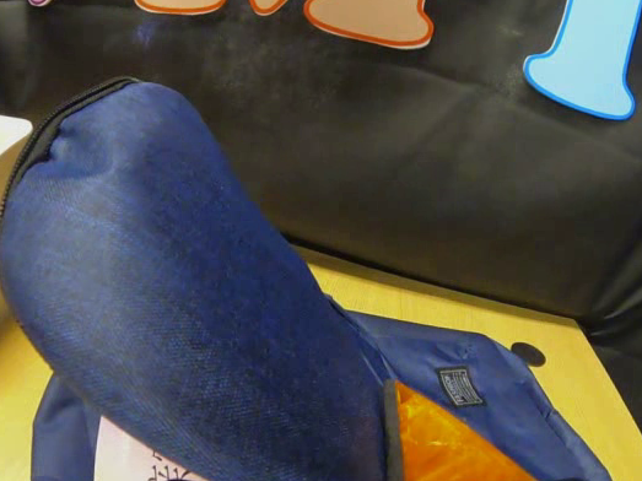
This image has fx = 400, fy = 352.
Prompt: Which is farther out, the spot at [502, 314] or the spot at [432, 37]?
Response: The spot at [502, 314]

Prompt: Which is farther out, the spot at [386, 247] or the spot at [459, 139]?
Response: The spot at [386, 247]

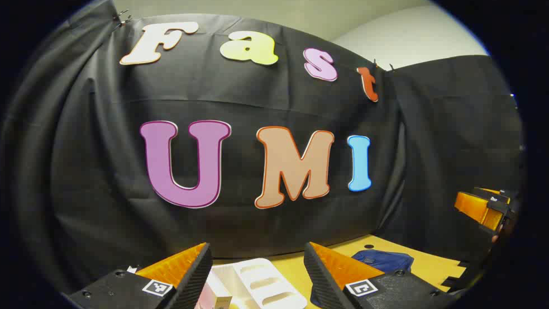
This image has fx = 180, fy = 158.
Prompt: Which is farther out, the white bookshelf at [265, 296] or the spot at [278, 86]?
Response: The spot at [278, 86]

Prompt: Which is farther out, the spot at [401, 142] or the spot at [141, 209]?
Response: The spot at [401, 142]

